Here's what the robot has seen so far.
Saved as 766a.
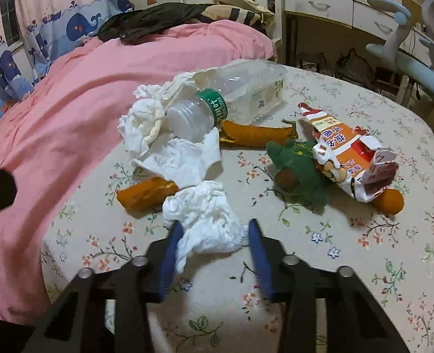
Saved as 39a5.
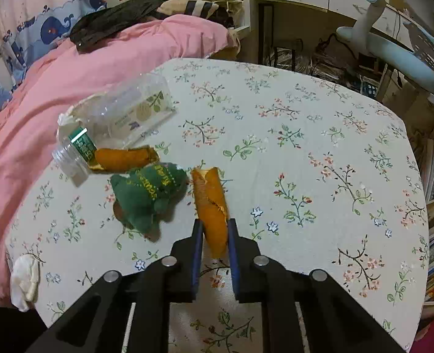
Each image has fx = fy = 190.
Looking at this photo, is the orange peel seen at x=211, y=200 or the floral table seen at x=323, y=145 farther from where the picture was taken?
floral table
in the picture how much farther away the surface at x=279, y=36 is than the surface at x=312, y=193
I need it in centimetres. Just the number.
100.8
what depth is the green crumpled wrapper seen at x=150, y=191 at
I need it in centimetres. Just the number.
13.6
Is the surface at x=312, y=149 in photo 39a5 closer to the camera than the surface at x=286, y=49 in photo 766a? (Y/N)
Y.
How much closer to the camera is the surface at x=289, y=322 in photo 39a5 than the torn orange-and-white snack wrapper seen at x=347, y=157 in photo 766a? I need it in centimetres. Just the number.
8.6
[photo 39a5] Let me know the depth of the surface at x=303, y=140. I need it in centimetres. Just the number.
18.9
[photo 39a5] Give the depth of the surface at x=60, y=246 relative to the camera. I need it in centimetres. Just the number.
12.8
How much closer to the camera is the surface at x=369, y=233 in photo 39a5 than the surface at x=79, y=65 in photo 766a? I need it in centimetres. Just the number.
24.7
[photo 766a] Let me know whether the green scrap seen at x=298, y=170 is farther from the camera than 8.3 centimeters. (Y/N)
Y.
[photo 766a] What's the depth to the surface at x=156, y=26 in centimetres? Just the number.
47.4
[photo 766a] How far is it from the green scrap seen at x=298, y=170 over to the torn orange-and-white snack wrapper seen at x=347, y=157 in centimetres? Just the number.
5.0
